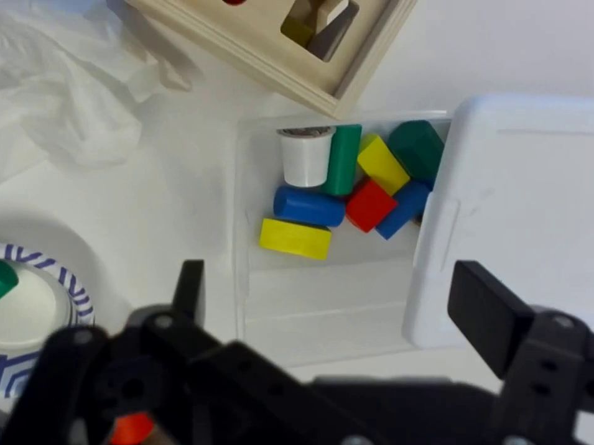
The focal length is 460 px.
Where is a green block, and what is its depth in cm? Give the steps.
Position in the image: (338, 187)
Edge pixels: (335, 195), (351, 125)
Apparent span = √((351 - 335)² + (195 - 125)²) = 72 px
Physical span ≈ 6.1 cm
Depth = focal length · physical span / apparent span = 460 · 6.1 / 72 = 39.0 cm
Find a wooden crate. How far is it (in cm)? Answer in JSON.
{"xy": [235, 30], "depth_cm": 24.2}
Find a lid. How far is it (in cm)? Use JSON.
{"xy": [531, 209], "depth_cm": 34.0}
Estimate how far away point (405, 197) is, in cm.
42.5
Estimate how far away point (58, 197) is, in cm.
38.2
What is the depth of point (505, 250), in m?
0.350
